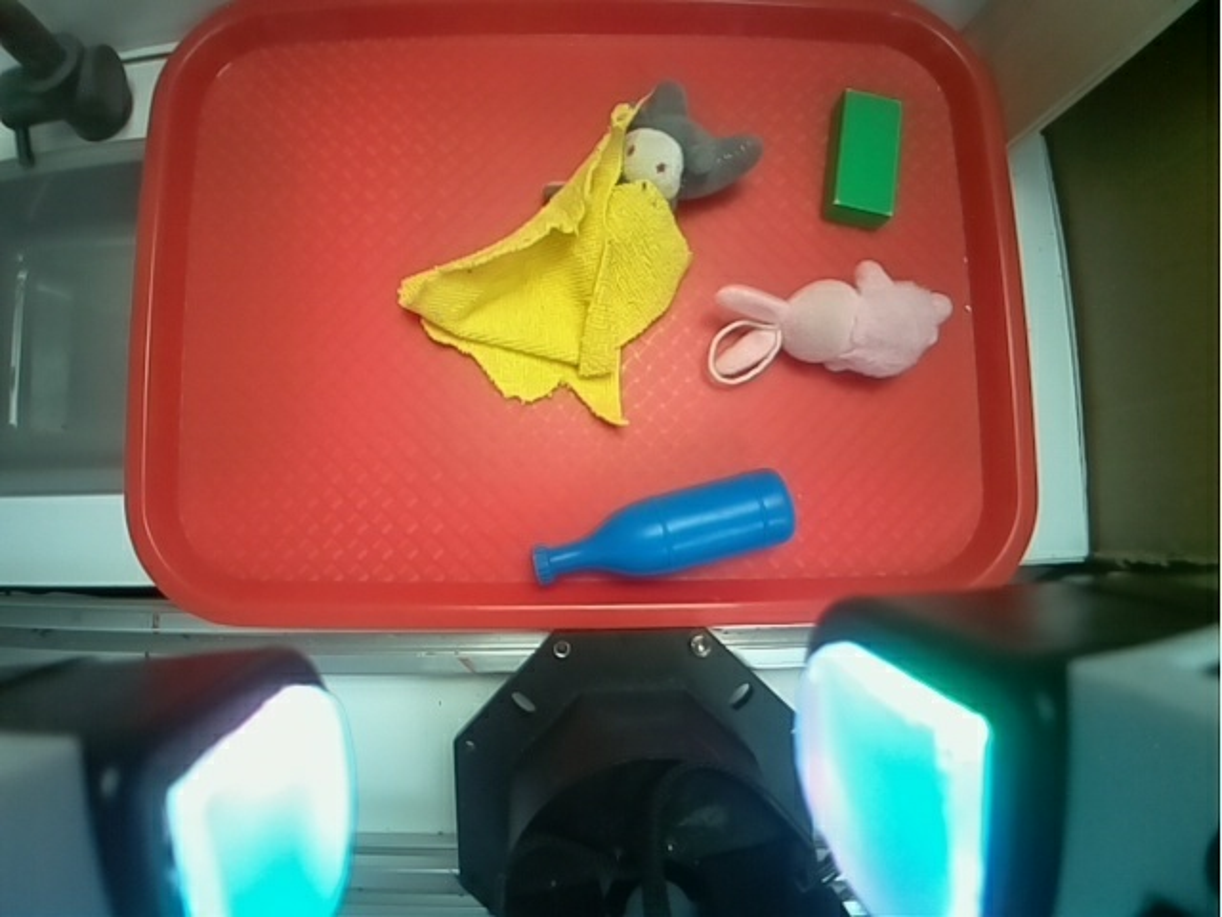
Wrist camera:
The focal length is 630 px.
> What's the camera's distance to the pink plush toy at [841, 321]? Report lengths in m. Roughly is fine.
0.25
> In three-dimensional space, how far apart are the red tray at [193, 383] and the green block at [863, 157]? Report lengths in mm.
323
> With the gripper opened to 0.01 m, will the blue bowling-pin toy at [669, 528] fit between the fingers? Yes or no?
No
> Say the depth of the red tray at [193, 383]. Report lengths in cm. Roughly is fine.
28
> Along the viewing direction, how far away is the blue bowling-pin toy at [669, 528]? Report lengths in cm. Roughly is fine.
25
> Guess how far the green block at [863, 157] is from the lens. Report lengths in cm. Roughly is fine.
28
